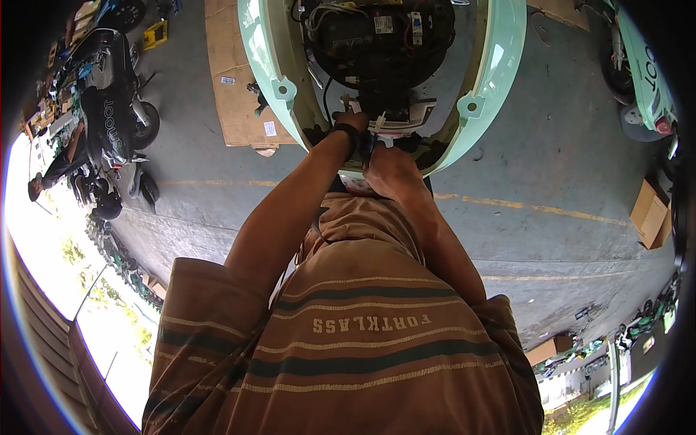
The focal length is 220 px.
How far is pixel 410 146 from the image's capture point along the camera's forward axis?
1046mm

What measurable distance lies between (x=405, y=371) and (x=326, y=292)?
122 millimetres

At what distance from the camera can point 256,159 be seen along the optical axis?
5.044ft

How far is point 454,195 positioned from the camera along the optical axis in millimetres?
1348

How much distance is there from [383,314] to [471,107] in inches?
11.55

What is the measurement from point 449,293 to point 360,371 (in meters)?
0.158

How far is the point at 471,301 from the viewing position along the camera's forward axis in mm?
276

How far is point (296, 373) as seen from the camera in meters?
0.141

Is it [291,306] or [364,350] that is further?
[291,306]

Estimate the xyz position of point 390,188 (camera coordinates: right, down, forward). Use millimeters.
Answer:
(60, -39, 315)

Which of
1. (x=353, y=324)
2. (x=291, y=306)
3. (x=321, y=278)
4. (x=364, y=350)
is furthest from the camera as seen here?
(x=321, y=278)

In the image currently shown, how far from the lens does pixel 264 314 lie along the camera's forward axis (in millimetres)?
213

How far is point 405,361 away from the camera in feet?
0.509

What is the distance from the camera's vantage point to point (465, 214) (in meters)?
1.404

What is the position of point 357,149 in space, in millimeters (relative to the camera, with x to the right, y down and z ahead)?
(14, -114, 370)

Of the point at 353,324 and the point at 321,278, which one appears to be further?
the point at 321,278

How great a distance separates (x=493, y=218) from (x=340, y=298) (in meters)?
1.534

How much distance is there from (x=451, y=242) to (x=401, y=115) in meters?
0.398

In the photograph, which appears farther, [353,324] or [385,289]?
[385,289]

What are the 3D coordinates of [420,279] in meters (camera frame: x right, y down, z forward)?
(0.090, 0.080, 0.264)

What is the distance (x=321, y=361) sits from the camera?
15.5 centimetres

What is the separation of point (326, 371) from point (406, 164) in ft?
0.948

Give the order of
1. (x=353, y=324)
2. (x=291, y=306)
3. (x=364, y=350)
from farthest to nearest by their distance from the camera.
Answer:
(x=291, y=306), (x=353, y=324), (x=364, y=350)
